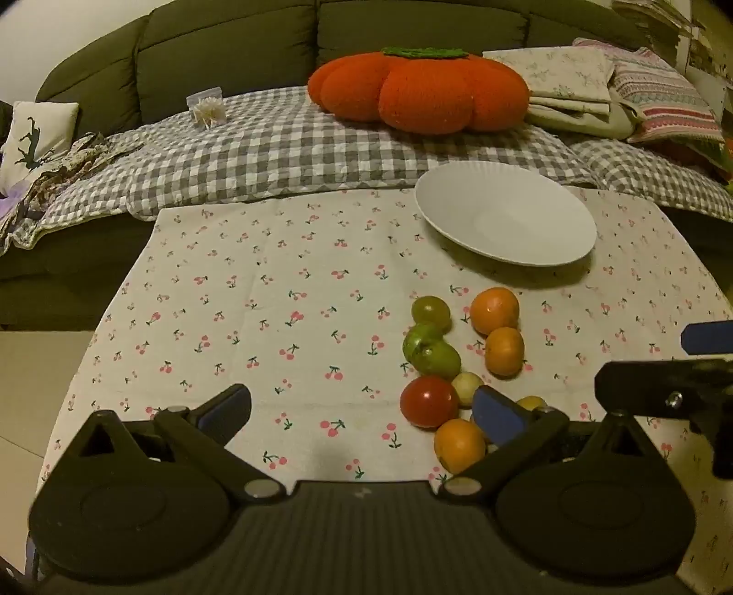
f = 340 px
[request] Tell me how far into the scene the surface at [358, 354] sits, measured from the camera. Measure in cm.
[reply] About 26.8 cm.
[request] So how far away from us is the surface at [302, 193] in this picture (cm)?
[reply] About 43.3 cm.
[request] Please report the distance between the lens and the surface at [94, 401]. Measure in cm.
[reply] About 23.8 cm.
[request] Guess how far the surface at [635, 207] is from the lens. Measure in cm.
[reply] About 38.6 cm.
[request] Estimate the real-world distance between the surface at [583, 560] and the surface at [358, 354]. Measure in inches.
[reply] About 9.3 in.
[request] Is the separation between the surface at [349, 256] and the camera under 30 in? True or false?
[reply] True.
